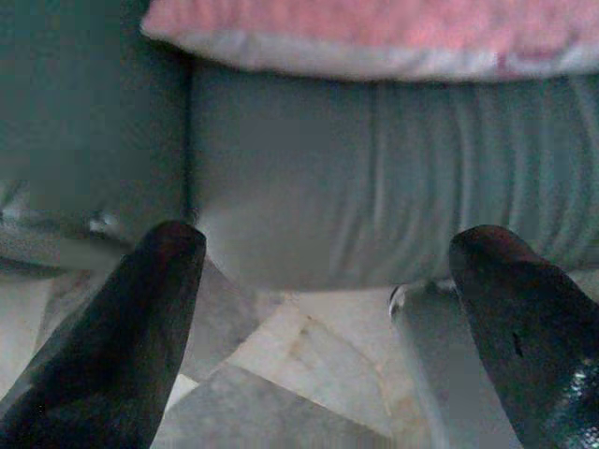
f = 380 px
[request] Range to the spot at [578, 138]? I need it in mm.
[reply] Roughly 252 millimeters from the viewpoint.
[request] Range to the spot at [120, 266]? I need it in mm.
[reply] Roughly 76 millimeters from the viewpoint.
[request] Range to the spot at [351, 252]? I need it in mm.
[reply] Roughly 288 millimeters from the viewpoint.
[request] Range to the spot at [391, 242]? I need it in mm.
[reply] Roughly 279 millimeters from the viewpoint.
